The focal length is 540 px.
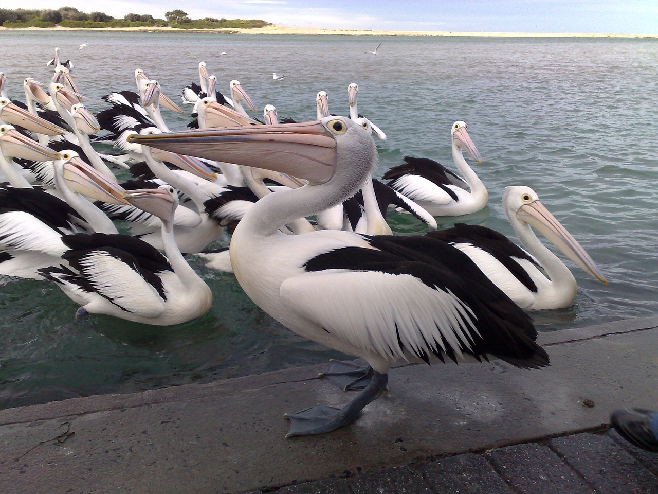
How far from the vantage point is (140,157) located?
671 cm

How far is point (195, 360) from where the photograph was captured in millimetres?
3238

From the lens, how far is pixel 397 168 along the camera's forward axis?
20.5 ft

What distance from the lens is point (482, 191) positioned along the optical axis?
5863 mm

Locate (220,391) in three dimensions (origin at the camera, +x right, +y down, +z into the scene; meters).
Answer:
(-0.47, 0.62, 2.32)

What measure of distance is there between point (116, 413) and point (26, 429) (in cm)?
32

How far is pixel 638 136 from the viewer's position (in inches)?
365

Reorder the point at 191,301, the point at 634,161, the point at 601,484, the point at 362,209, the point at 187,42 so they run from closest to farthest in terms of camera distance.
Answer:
1. the point at 601,484
2. the point at 191,301
3. the point at 362,209
4. the point at 634,161
5. the point at 187,42

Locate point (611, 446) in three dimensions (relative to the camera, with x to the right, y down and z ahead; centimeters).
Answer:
(103, 73, 196)

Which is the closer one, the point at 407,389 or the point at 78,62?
the point at 407,389

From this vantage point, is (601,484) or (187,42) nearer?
(601,484)

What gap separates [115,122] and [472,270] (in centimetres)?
684

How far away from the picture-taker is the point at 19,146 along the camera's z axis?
15.3 ft

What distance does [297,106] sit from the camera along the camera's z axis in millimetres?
11734

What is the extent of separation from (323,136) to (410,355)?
3.10ft

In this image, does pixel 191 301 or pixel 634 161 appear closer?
pixel 191 301

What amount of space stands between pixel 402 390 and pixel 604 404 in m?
0.82

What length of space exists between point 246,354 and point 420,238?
5.03ft

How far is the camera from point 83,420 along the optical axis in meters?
2.07

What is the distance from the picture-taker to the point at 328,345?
7.38 feet

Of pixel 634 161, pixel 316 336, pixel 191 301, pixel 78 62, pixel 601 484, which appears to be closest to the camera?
pixel 601 484

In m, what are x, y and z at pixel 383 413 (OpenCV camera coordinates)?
(0.22, 0.68, 2.19)

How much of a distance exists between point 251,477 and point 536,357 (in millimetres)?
1159
